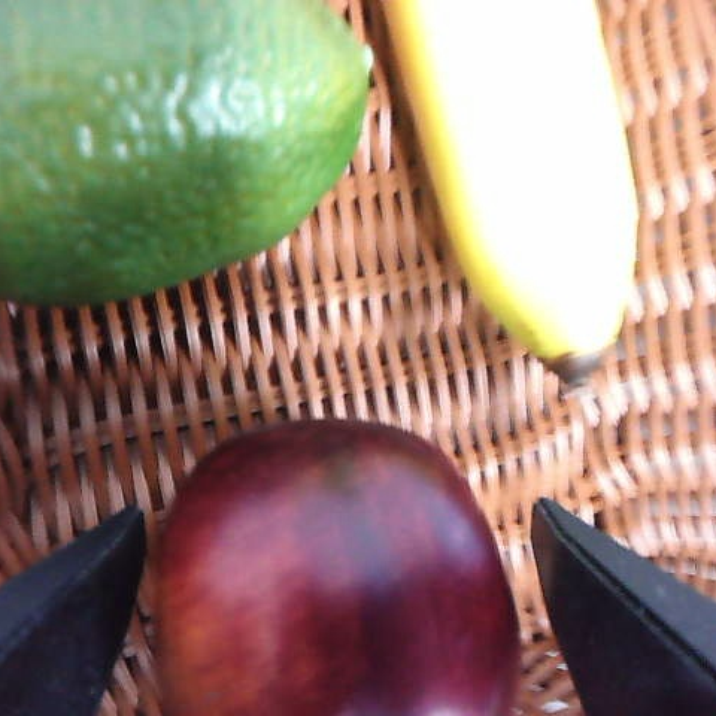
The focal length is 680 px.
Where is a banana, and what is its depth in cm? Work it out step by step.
Pixel: (506, 81)
Edge pixels: (437, 202), (628, 157)
Apparent size = √((628 − 437)² + (202 − 157)²) = 196 px
Real size ≈ 3.8 cm
Depth = focal length × real size ÷ apparent size = 680 × 3.8 ÷ 196 = 13.2 cm
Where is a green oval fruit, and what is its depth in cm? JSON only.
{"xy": [76, 149], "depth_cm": 9.5}
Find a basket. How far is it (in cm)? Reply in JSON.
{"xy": [12, 424], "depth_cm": 13.7}
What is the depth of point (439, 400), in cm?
16.5
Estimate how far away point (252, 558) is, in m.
0.097
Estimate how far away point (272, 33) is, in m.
0.104
